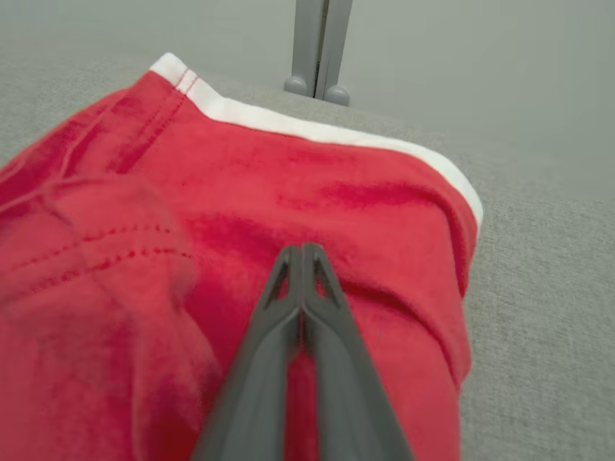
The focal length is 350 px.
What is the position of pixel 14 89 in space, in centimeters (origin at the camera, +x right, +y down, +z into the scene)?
(-21.0, -10.1, 23.4)

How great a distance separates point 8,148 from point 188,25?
16.18 inches

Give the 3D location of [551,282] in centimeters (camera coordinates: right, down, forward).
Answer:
(12.4, 2.7, 18.5)

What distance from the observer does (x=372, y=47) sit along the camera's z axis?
47.1 centimetres

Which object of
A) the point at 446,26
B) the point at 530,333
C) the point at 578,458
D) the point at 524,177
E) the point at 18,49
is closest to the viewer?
the point at 578,458

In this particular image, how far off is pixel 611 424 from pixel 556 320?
45mm

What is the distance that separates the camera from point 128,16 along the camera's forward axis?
1.678 feet

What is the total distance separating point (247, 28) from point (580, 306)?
497mm

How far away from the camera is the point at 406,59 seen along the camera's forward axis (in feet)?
1.61

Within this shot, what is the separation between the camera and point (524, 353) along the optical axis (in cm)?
15.5

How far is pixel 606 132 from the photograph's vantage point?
49.3 cm

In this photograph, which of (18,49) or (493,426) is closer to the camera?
(493,426)

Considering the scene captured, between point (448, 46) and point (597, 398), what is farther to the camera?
point (448, 46)

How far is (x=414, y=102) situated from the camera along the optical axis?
522 mm

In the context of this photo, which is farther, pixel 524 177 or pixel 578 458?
pixel 524 177

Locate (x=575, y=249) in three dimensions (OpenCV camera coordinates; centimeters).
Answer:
(15.3, 1.1, 20.7)

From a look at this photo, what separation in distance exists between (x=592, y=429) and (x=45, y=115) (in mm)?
329

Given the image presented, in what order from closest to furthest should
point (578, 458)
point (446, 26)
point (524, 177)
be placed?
point (578, 458), point (524, 177), point (446, 26)

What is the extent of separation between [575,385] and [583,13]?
0.46 metres

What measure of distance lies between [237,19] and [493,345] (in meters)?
0.52

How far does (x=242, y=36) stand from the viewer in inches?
19.61

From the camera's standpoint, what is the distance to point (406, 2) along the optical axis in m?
0.44

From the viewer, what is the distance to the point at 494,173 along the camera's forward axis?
0.818 ft
